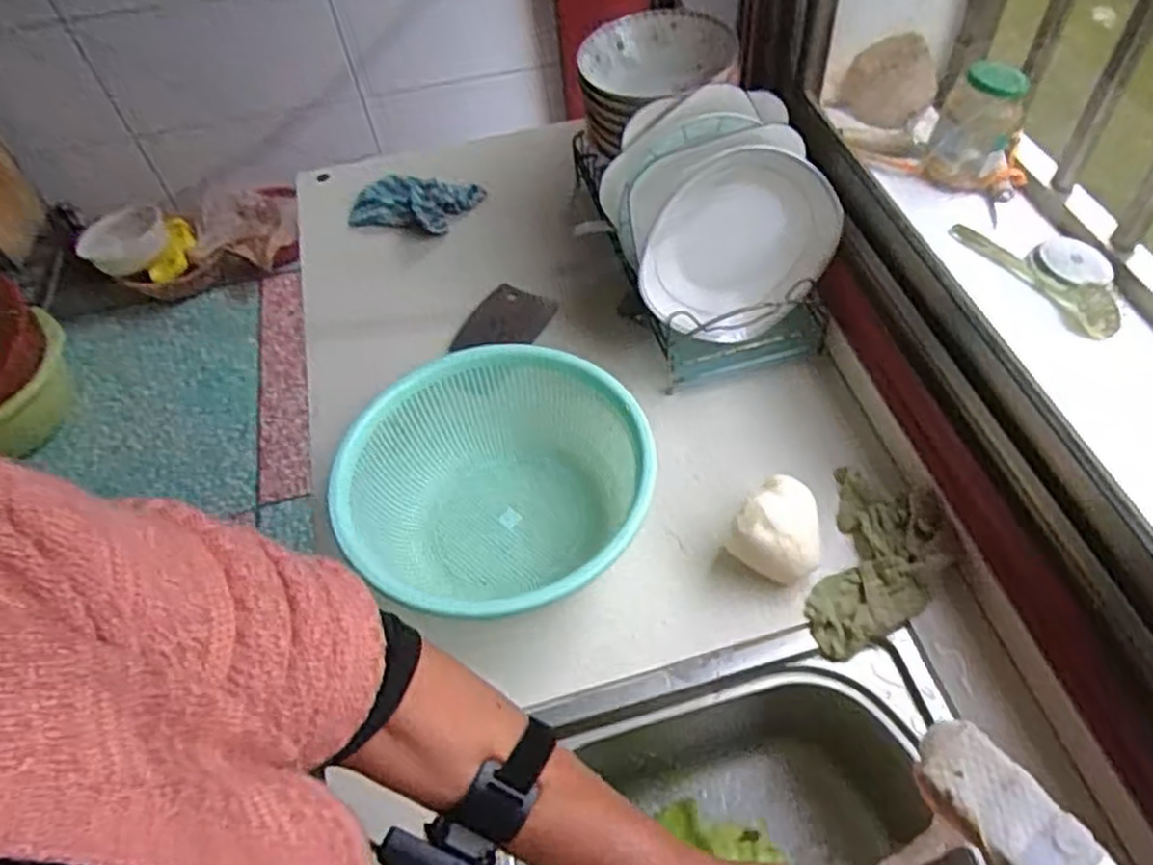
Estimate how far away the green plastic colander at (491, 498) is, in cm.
71.8
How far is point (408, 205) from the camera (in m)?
1.01
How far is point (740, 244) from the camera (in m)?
0.76
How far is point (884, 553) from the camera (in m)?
0.69
